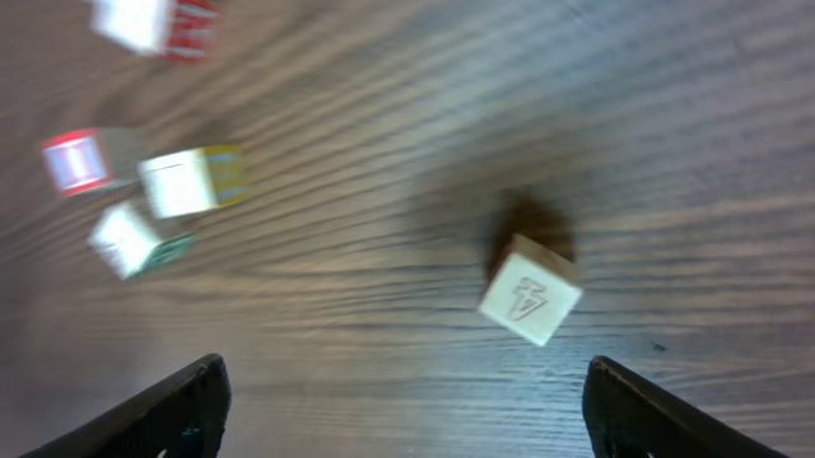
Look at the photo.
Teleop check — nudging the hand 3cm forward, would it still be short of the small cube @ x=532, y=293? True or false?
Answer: True.
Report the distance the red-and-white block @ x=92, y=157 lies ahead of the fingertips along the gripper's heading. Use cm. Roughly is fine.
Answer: 13cm.
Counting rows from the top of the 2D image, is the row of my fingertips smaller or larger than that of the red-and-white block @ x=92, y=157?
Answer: Larger.
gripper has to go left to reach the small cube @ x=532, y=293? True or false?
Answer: False.
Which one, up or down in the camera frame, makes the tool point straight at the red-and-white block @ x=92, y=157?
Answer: Up.
